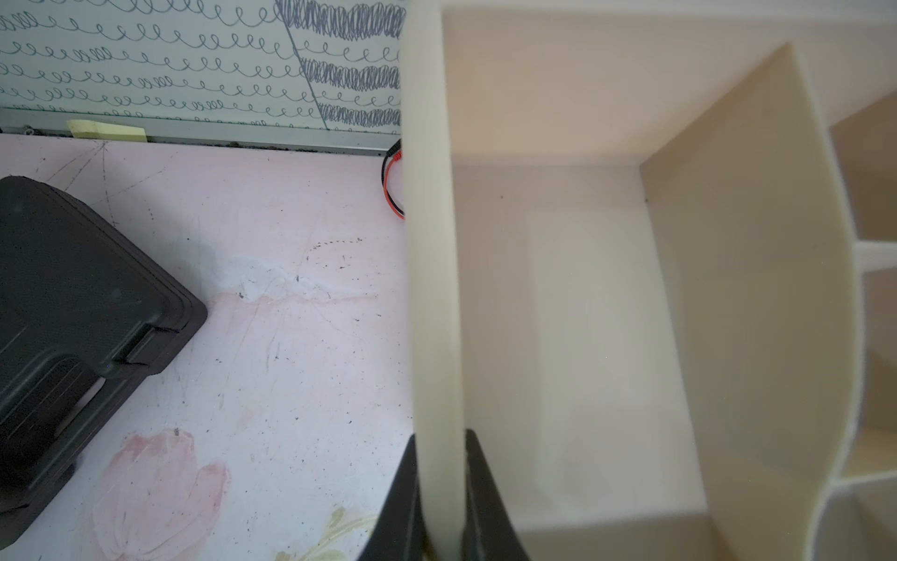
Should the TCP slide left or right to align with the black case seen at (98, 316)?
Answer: Left
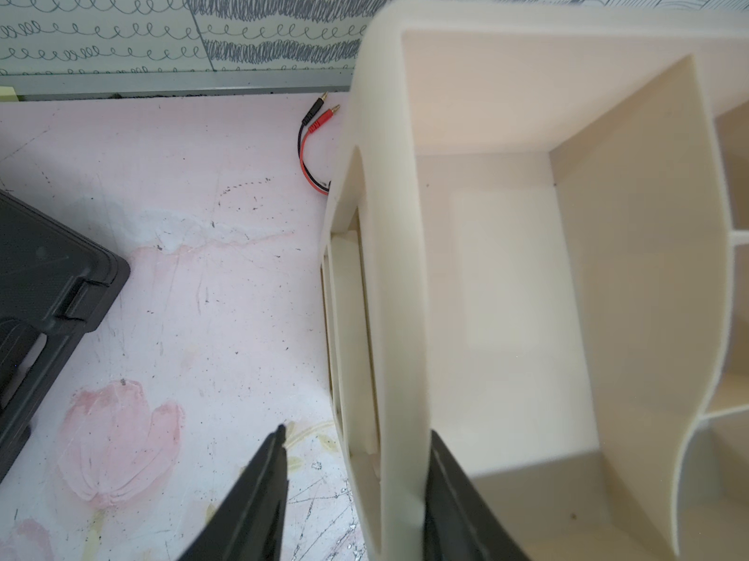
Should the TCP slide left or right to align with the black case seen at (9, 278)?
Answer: Left
